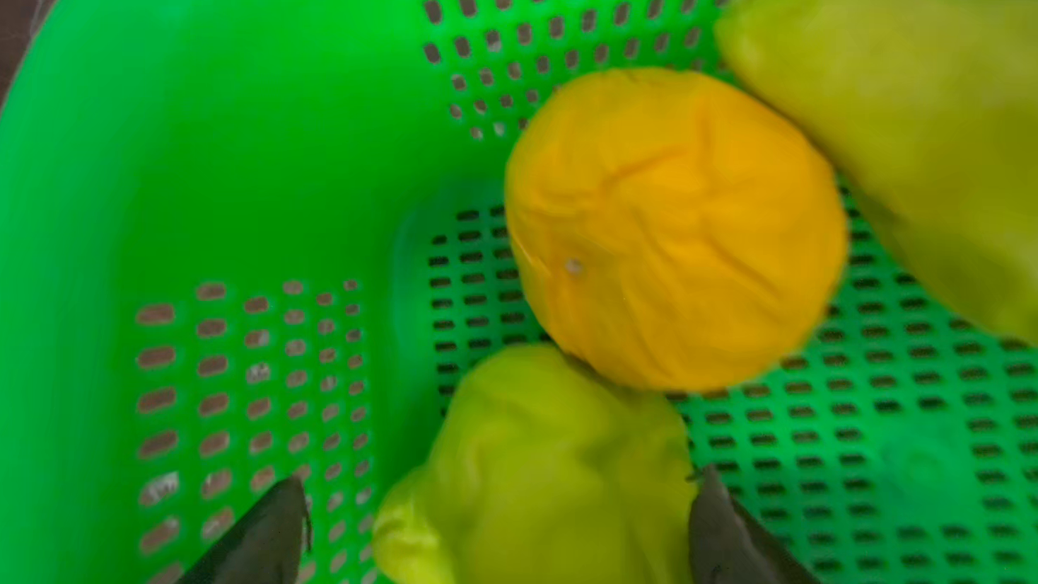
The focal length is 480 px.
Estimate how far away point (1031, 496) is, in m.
0.129
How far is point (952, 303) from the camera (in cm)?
8.7
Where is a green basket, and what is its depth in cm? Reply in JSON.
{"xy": [181, 112], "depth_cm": 8.8}
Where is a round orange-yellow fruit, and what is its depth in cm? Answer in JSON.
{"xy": [673, 230], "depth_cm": 8.7}
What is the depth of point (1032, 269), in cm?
7.4
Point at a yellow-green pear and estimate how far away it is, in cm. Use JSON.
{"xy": [551, 501], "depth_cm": 8.5}
